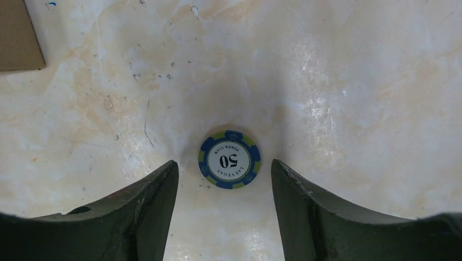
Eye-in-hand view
### How wide must the gripper open to fit around the blue poker chip at (230, 160)?
Close to 40 mm.

### Along the viewing direction, how far away is the blue poker chip at (230, 160)?
Estimated at 152 mm.

